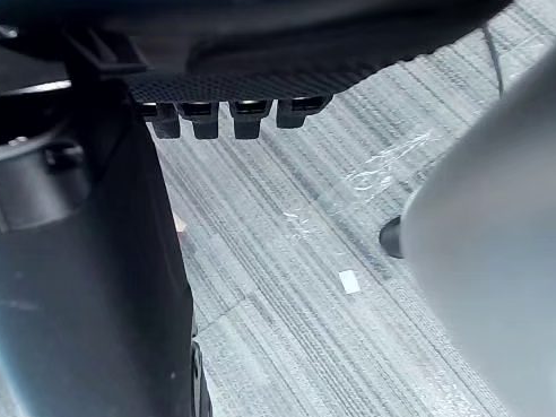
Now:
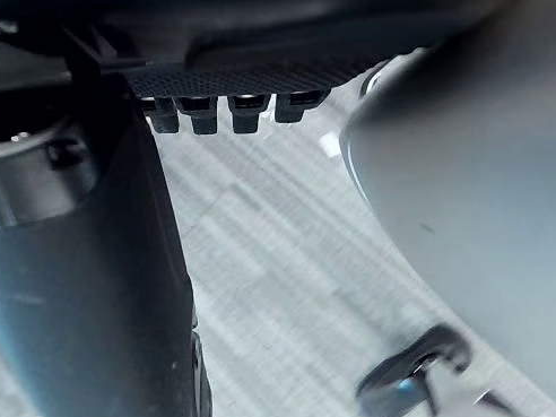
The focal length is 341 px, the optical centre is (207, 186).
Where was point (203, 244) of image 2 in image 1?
[213, 347]
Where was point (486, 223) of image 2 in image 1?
out of view
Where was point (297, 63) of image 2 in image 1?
on the gripper
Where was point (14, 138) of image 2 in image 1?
on the gripper
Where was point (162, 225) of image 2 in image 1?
on the gripper
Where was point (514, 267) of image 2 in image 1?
out of view
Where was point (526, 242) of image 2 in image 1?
out of view
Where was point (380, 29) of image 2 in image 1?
on the gripper
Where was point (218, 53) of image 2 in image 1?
on the gripper
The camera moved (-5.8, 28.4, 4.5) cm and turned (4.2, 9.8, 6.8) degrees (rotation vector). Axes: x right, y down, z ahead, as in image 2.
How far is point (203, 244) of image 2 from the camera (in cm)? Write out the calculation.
Same point in image 1: (213, 347)
Lens distortion: small
Without the rotation = (213, 347) rotated by (-4.2, -9.8, -6.8) degrees = (175, 382)
Disparity in y = 382 - 244 = 138 px
Pixels from centre = 382 - 186 = 196 px
Depth = (focal length * move down - pixels from centre * move ahead) / disparity = (341 * 28.4 - 196 * 4.5) / 138 = (9684.4 - 882) / 138 = 8802.4 / 138 = 63.8 cm
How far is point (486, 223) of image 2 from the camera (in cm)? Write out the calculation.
Same point in image 1: out of view, so can't triangulate
Depth ~ 6.9 cm
